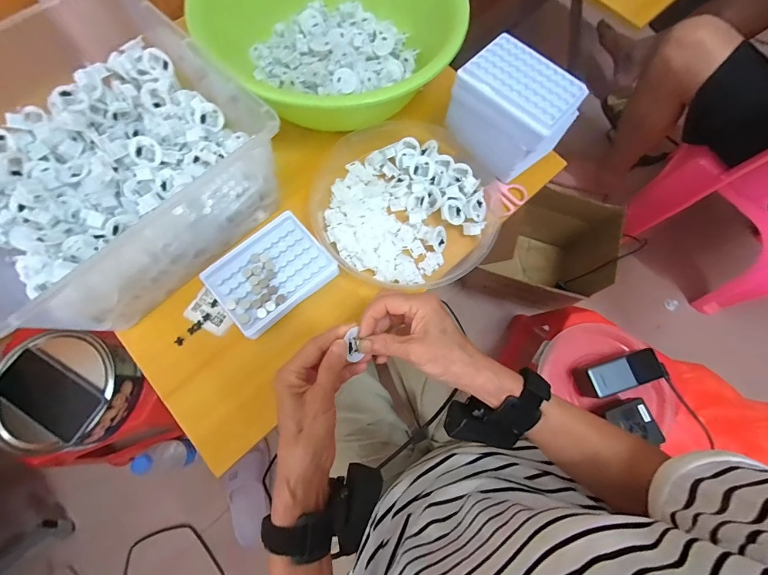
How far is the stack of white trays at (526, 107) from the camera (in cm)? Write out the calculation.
Endpoints: (545, 57), (473, 156)
Actual size: about 15.8 cm
Size in the image = sqrt((545 - 473)^2 + (156 - 57)^2) = 122 px
Focal length: about 350 px
Depth = focal length * actual size / size in the image = 350 * 15.8 / 122 = 45.3 cm
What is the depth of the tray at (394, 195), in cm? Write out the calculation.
Endpoints: (309, 205), (502, 205)
Actual size: about 25.6 cm
Size in the image = 502 - 309 = 193 px
Depth = focal length * actual size / size in the image = 350 * 25.6 / 193 = 46.4 cm
